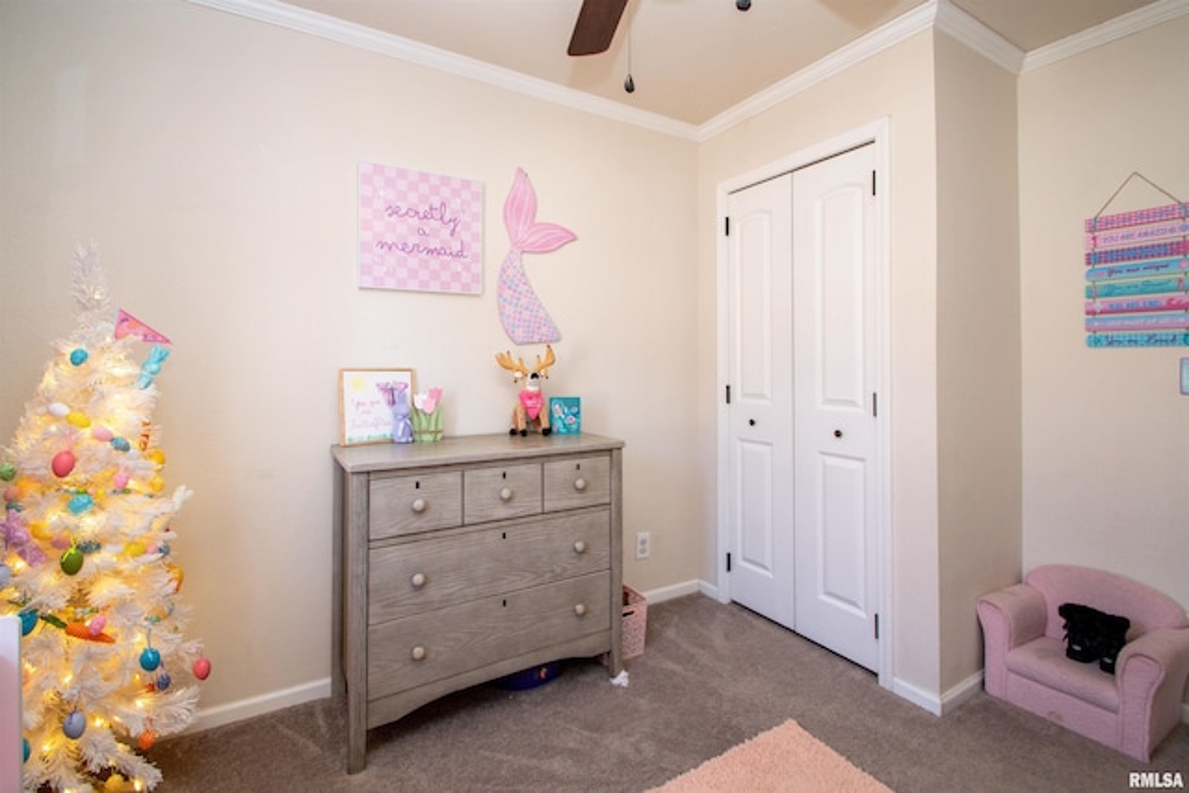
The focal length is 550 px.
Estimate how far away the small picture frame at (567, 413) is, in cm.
244.1
